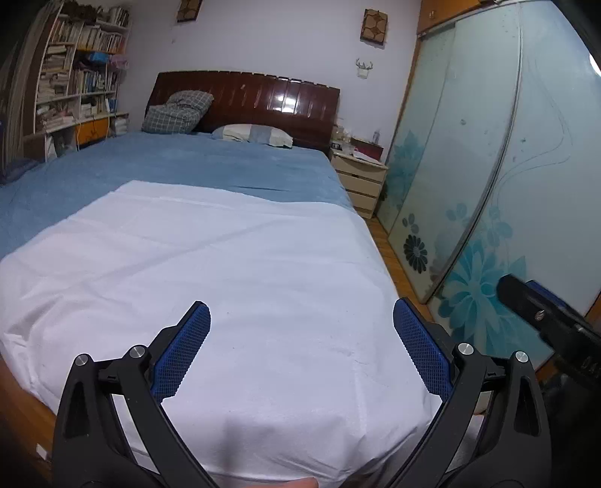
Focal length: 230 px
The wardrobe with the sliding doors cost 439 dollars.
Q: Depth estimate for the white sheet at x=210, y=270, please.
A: 0.37m
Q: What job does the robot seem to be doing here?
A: Spreading a sheet over a bed
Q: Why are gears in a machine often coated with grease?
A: Grease reduces friction and wear between the gear teeth as they turn.
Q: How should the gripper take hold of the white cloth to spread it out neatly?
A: Pinch it gently near an edge or corner and pull slowly so it doesn't bunch up.
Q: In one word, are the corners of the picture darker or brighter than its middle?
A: Darker
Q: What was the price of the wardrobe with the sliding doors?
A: The wardrobe cost 439 dollars.
